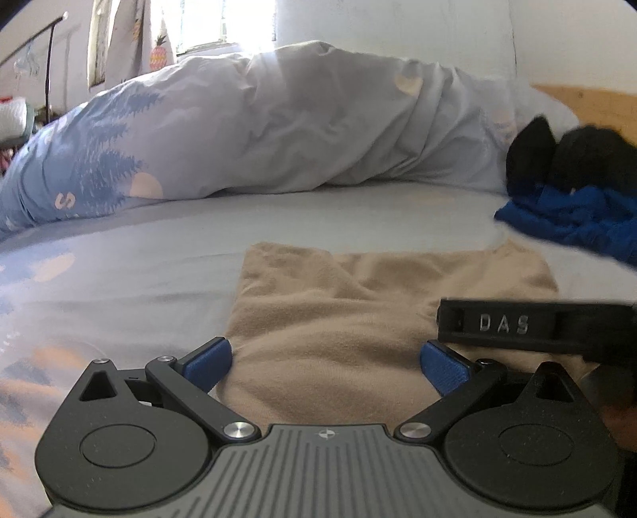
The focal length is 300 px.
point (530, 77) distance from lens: 33.9 in.
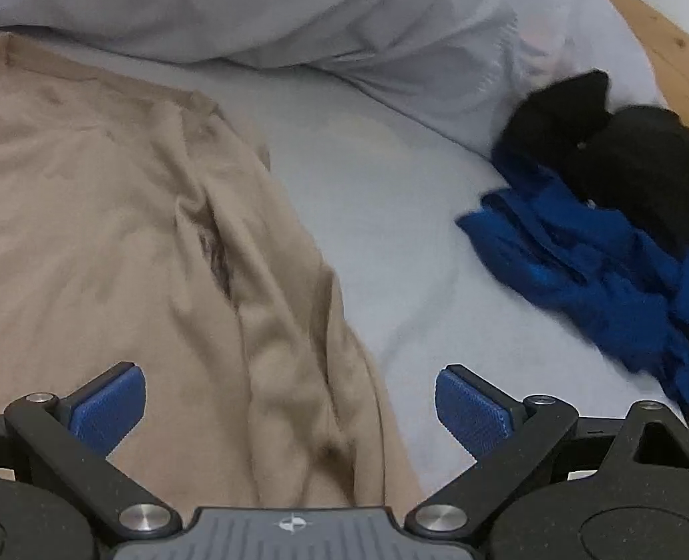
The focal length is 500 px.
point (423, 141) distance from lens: 22.6 in.
